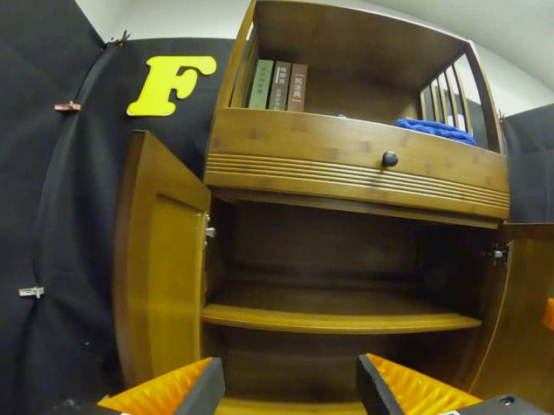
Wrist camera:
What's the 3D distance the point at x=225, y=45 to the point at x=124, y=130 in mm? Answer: ~202 millimetres
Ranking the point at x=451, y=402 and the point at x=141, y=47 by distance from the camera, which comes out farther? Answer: It's the point at x=141, y=47.
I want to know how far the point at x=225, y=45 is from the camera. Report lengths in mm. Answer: Around 349 millimetres.
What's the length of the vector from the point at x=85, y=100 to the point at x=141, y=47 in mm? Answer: ~130 millimetres
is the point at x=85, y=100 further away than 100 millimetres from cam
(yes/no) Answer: Yes.
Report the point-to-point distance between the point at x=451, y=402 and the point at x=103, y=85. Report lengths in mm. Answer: Roughly 523 millimetres in a straight line.
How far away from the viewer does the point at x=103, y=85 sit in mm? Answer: Around 333 millimetres.
